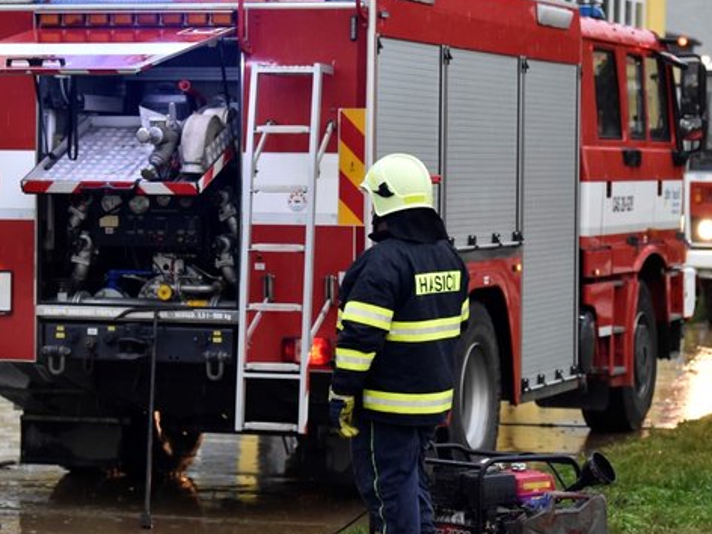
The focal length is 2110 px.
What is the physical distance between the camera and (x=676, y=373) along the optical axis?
18.5m

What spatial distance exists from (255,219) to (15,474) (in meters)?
2.79

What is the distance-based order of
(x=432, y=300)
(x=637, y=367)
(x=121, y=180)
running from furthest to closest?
(x=637, y=367) > (x=121, y=180) > (x=432, y=300)

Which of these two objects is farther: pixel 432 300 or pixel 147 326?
pixel 147 326

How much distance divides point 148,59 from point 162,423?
2310mm

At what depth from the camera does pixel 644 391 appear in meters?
14.6

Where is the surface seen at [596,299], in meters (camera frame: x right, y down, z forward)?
(1.53, 0.21, 13.43)

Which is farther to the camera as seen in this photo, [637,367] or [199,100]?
[637,367]

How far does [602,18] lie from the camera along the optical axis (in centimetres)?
1369

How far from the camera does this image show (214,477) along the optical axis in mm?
12147

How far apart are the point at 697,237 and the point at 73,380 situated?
42.7 feet

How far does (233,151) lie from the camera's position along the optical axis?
10.3 m

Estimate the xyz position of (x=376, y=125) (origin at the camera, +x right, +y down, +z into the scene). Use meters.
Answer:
(0.10, -0.68, 10.20)

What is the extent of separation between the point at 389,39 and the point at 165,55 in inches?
46.4

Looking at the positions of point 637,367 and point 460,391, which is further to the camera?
point 637,367

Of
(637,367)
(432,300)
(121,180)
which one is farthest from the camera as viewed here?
(637,367)

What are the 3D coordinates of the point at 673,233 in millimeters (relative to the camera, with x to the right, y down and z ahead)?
(2262, -242, 15066)

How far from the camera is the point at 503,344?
39.2 ft

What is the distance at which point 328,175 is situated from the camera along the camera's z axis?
10.1m

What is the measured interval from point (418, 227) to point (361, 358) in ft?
1.95

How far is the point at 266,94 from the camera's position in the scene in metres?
10.2

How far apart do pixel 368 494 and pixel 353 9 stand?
289 cm

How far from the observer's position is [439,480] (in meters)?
8.61
